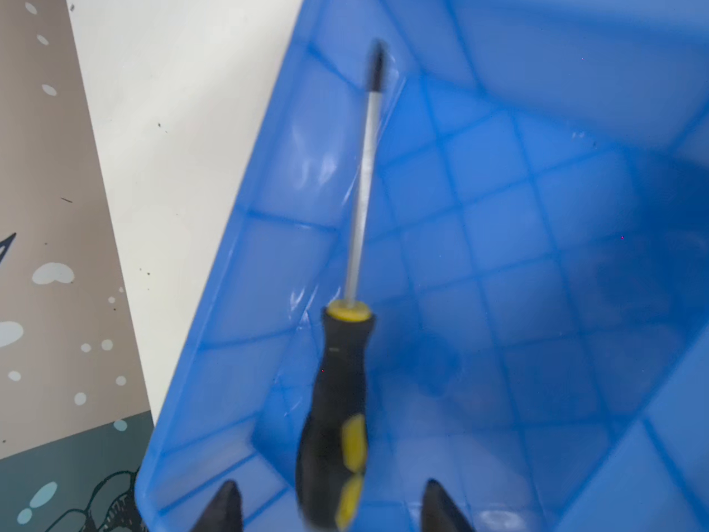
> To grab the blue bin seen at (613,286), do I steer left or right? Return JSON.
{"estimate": "right"}
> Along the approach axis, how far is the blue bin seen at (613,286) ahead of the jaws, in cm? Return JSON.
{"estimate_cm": 4}
